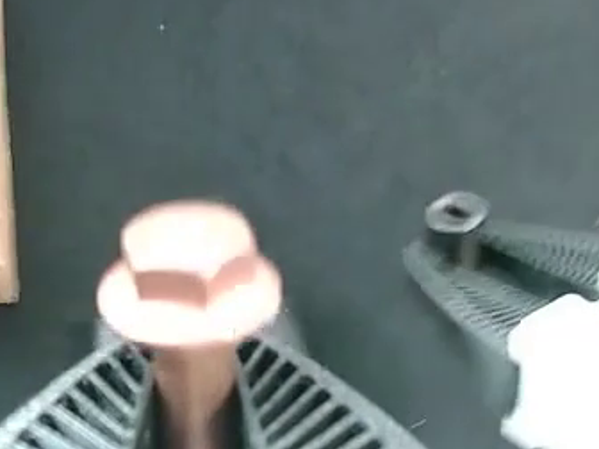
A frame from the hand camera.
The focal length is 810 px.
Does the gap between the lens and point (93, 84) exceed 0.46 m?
no
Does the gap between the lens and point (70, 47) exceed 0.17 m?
yes
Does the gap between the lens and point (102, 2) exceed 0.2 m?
yes
